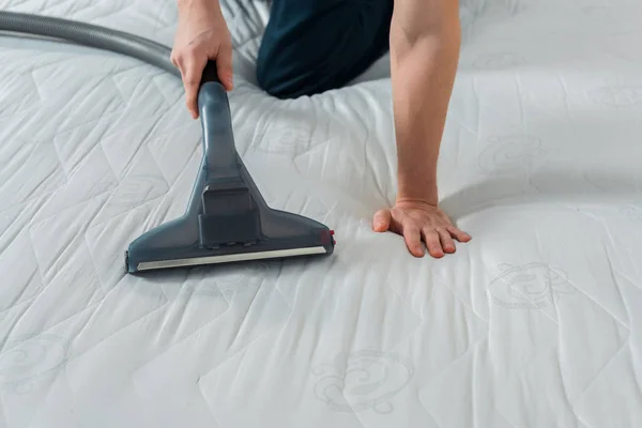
> Looking at the picture, what's the actual width of the vacuum cleaner nozzle in m?
0.26
